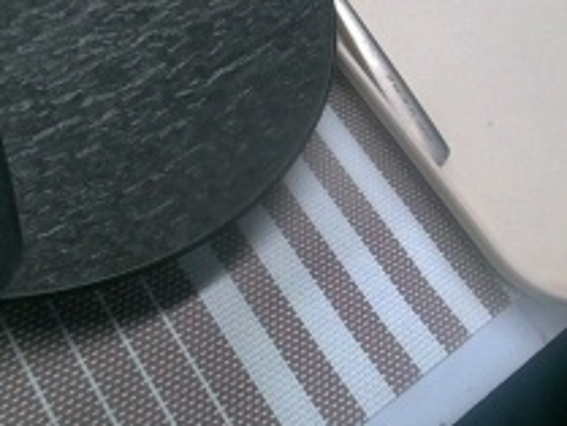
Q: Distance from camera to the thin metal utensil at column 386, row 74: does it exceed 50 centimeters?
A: no
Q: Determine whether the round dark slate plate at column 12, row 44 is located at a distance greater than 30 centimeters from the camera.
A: no
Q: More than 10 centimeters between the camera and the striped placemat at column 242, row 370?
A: yes
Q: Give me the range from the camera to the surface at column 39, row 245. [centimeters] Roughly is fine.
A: 15 centimeters
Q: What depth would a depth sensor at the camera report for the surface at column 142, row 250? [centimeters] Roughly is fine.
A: 15 centimeters
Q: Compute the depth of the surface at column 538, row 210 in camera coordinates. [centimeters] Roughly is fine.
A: 22 centimeters
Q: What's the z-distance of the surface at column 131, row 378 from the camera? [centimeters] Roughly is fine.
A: 16 centimeters
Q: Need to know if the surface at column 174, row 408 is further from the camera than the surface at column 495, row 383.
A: no
